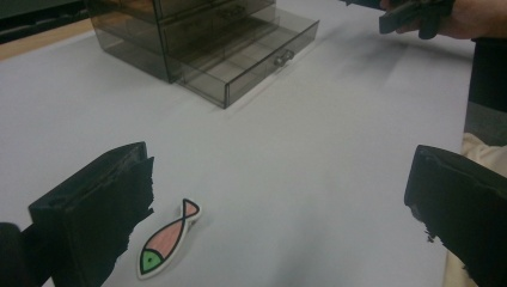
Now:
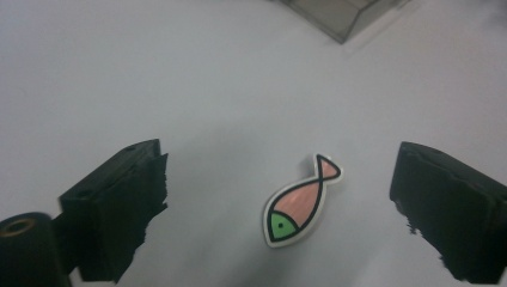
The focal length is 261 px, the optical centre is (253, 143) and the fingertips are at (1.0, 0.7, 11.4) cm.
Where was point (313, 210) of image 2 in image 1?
[175, 243]
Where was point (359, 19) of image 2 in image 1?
[229, 90]
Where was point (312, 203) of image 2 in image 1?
[175, 238]
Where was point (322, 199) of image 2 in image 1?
[183, 232]
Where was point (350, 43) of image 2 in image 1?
[232, 107]
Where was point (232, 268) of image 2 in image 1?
out of view
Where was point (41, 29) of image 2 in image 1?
out of view
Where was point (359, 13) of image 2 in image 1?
[226, 86]
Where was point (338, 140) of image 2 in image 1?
[210, 184]
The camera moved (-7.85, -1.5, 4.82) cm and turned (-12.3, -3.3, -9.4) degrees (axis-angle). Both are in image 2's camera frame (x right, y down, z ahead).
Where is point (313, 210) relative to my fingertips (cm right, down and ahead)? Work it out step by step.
Same point in image 1: (175, 243)
Lens distortion: small
Without the rotation = (175, 243) rotated by (12.3, 3.3, 9.4) degrees = (185, 170)
Shift in x = 185 - 313 = -128 px
Pixels from centre = 185 - 253 = -68 px
Depth = (focal length · move right - pixels from centre · move ahead) / shift = (261 · (-7.85) - (-68) · 4.82) / (-128) = (-2048.85 - (-327.76)) / (-128) = -1721.09 / (-128) = 13.4 cm
Right of the camera = (x - centre x) · depth / focal length = (313 - 253) · 13.4 / 261 = 3.1 cm
Down from the camera = (y - centre y) · depth / focal length = (210 - 143) · 13.4 / 261 = 3.4 cm
From the fingertips = (right, down, depth) - fingertips = (3.1, 3.4, 13.4) - (1.0, 0.7, 11.4) = (2.1, 2.7, 2.0) cm
Would closing now pinch that exact spot? no
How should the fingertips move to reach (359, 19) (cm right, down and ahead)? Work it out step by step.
Same point in image 1: (229, 90)
Lens distortion: small
Without the rotation = (229, 90) rotated by (12.3, 3.3, 9.4) degrees = (257, 26)
Shift in x = 257 - 359 = -102 px
Pixels from centre = 257 - 253 = 4 px
Depth = (focal length · move right - pixels from centre · move ahead) / shift = (261 · (-7.85) - 4 · 4.82) / (-102) = (-2048.85 - 19.28) / (-102) = -2068.13 / (-102) = 20.3 cm
Right of the camera ≈ 8.3 cm
Down from the camera ≈ -9.8 cm
From the fingertips = (right, down, depth) - fingertips = (8.3, -9.8, 20.3) - (1.0, 0.7, 11.4) = (7.3, -10.5, 8.9) cm
Would closing now pinch that exact spot? no
